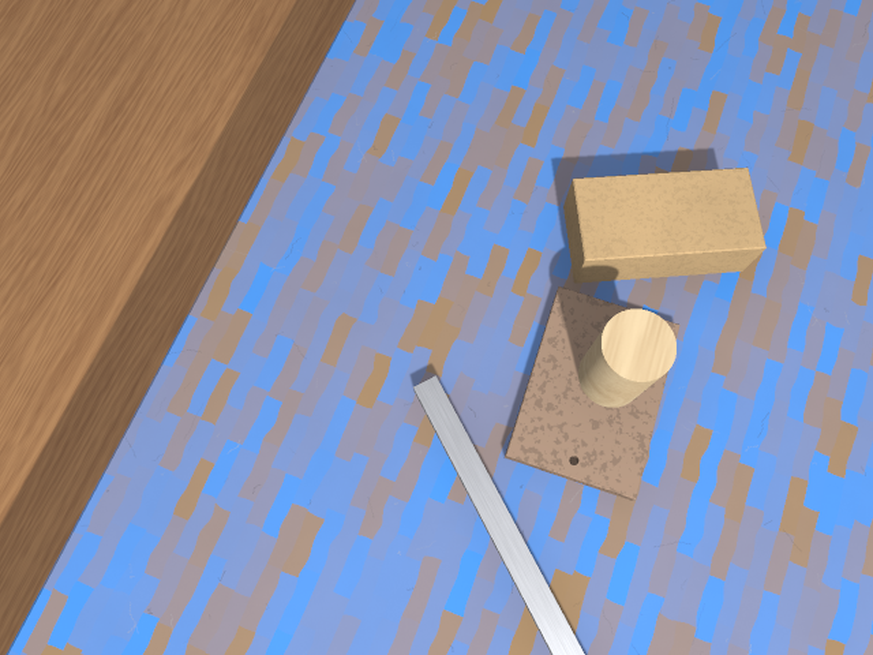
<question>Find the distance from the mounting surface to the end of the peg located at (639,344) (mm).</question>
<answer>63 millimetres.</answer>
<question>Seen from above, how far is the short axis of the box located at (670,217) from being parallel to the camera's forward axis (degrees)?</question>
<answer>4 deg.</answer>
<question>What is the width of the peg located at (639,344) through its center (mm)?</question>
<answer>37 millimetres.</answer>
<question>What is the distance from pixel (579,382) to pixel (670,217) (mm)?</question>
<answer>109 millimetres.</answer>
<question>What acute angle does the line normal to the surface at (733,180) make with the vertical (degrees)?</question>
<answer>0 deg.</answer>
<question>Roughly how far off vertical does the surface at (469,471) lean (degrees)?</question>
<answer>90 deg.</answer>
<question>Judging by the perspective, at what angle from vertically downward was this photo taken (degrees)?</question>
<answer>17 deg.</answer>
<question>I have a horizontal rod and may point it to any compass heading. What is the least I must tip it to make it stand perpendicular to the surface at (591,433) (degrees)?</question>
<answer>90 deg.</answer>
